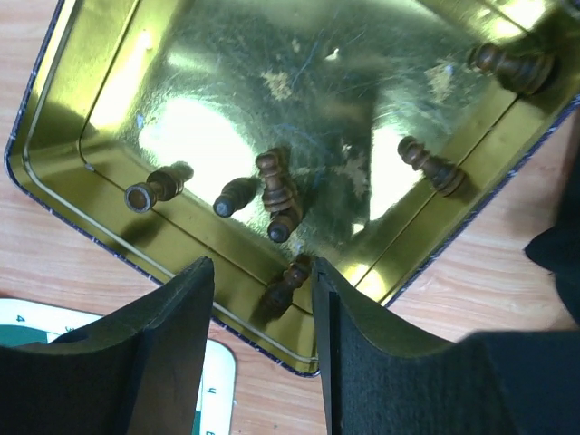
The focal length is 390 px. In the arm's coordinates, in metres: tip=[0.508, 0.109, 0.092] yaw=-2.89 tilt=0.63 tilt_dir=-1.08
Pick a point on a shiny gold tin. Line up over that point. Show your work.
Shiny gold tin: pixel (277, 72)
Where the gripper would land: (278, 235)
Error right in the image ≈ -0.004 m
Error up in the image ≈ 0.075 m
Image right, in the arm's axes = (cos(yaw), sin(yaw)) = (cos(-2.89), sin(-2.89)) = (-0.969, -0.249)
Image up, in the arm's axes = (-sin(yaw), cos(yaw)) = (0.249, -0.969)
Move = error right × image right + error up × image up = -0.004 × (-0.969, -0.249) + 0.075 × (0.249, -0.969) = (0.023, -0.072) m
Target = tip + move = (0.508, 0.109) + (0.023, -0.072) = (0.531, 0.037) m
Distance to move = √(0.023² + (-0.072)²) = 0.076 m
Lined up before the move (within 0.02 m)? 0.076 ≥ 0.02, so no
